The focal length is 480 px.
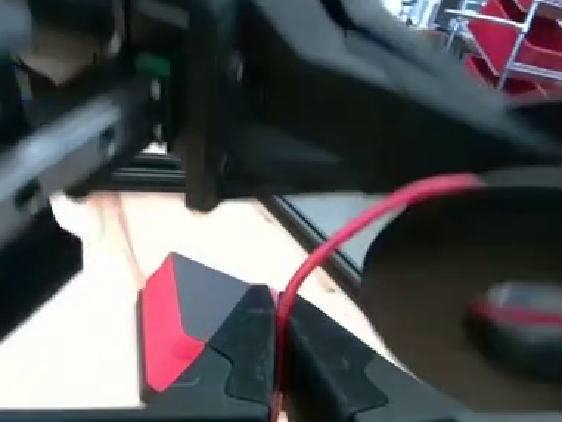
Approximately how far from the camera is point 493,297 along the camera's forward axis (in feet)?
0.309

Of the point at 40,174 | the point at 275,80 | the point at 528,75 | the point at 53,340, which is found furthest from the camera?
the point at 528,75

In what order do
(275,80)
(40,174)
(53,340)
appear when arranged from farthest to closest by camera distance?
(53,340) > (275,80) > (40,174)

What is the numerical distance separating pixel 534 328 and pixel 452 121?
0.042m

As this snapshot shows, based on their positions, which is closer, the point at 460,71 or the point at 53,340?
the point at 460,71

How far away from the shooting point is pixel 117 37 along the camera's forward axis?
0.342 ft

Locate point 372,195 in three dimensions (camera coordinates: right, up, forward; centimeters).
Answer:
(2.1, 0.4, 11.6)

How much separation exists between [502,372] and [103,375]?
9.94 inches

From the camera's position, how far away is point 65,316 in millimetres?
323

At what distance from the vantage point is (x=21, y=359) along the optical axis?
278 mm

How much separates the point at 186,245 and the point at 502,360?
0.384m

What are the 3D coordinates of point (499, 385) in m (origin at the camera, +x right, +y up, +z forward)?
(0.045, -0.036, 0.102)

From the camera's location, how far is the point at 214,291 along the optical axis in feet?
1.083

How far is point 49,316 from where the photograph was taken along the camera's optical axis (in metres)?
0.318

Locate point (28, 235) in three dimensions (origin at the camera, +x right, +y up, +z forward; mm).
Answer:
(-49, -5, 87)

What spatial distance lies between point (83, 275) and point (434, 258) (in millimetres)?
335

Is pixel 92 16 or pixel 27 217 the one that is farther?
pixel 92 16

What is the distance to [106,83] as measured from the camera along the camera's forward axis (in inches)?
3.81

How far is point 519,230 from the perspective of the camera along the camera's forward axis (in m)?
0.087

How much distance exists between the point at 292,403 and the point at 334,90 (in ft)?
0.205

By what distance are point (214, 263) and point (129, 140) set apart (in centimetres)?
34.8

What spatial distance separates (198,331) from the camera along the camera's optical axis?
0.909ft

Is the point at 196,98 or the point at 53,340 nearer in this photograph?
the point at 196,98
